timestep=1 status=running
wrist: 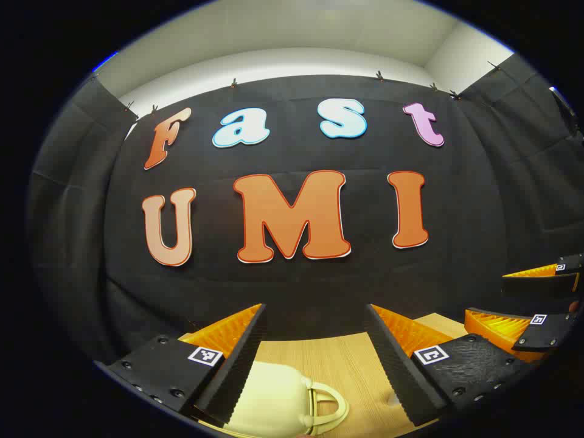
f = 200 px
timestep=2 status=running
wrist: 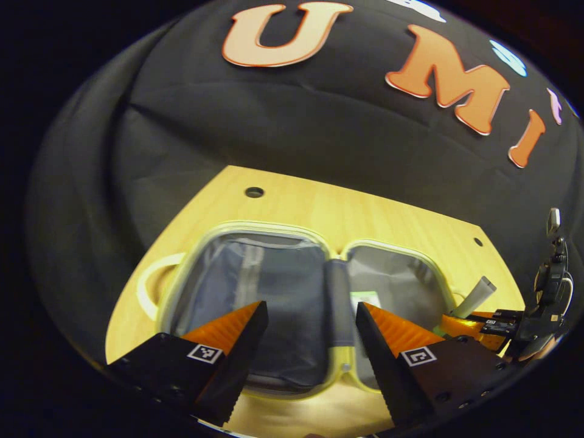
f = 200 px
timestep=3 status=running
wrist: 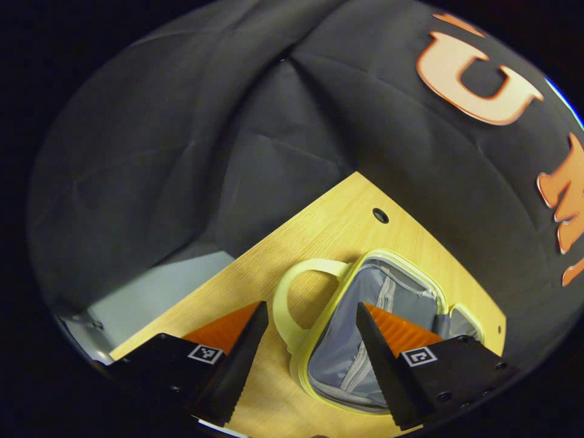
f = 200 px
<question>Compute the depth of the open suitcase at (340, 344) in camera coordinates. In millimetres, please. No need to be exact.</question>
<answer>About 172 millimeters.</answer>
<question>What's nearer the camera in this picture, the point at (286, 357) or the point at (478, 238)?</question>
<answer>The point at (286, 357).</answer>
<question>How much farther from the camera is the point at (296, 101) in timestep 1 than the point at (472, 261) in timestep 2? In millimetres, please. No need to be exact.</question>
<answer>253 millimeters.</answer>
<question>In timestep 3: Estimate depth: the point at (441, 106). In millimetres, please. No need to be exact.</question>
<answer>About 292 millimeters.</answer>
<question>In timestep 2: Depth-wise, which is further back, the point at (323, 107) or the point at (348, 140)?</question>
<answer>The point at (348, 140).</answer>
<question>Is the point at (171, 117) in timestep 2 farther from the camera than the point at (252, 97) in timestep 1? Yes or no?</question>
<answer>No.</answer>
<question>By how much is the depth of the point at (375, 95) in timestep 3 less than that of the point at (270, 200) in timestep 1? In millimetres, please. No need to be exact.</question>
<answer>223 millimeters.</answer>
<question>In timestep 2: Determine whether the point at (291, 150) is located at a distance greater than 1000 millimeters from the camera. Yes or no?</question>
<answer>No.</answer>
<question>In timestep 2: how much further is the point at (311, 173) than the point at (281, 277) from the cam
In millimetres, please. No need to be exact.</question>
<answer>About 287 millimeters.</answer>
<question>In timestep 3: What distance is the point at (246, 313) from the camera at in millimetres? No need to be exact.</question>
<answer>About 117 millimeters.</answer>
